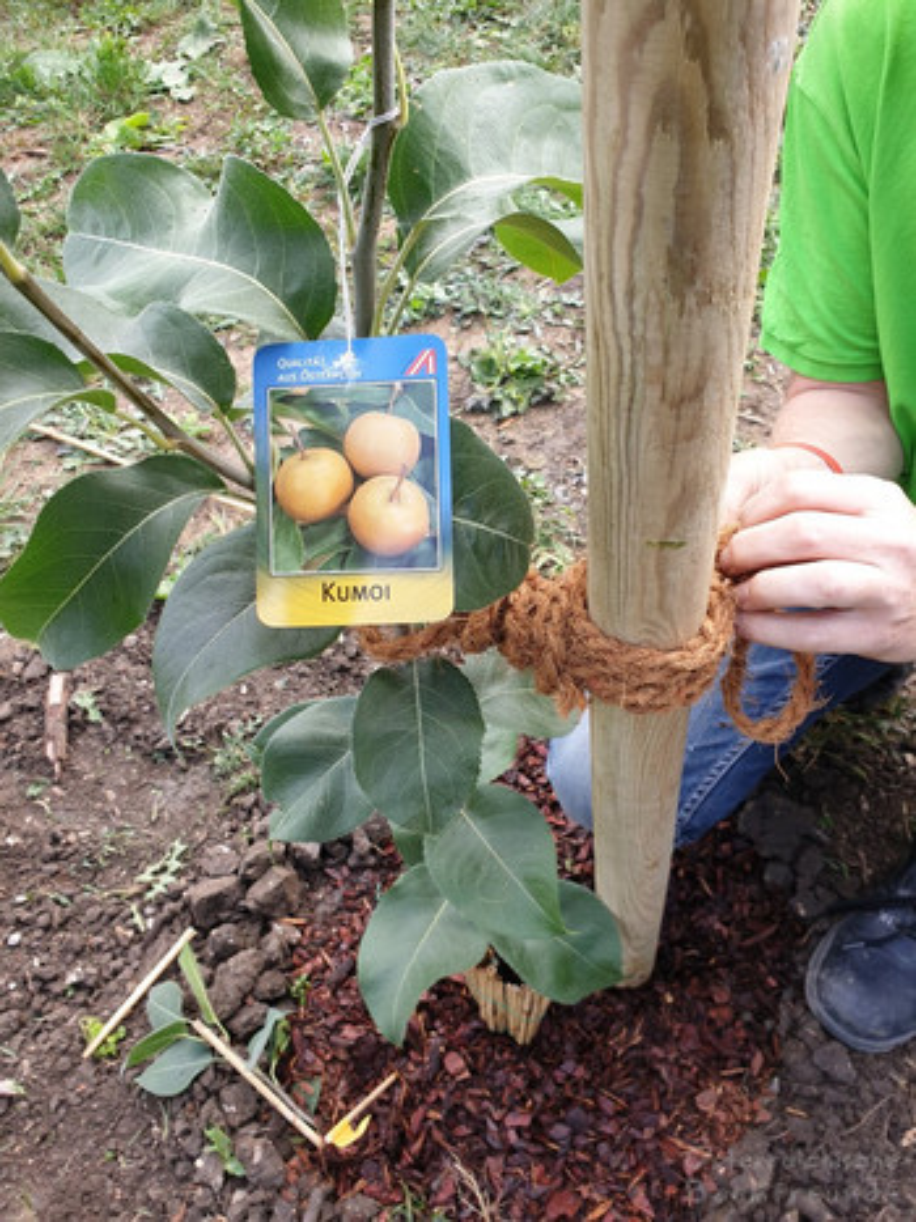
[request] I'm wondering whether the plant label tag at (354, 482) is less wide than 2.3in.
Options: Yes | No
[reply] No
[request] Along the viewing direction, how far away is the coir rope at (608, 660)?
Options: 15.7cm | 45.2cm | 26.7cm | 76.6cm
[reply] 76.6cm
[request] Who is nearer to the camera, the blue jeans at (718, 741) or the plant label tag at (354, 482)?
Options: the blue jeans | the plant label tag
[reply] the plant label tag
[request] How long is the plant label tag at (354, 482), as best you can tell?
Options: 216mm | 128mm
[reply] 128mm
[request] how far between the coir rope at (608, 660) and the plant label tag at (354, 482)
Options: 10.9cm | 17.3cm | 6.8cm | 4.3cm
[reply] 17.3cm
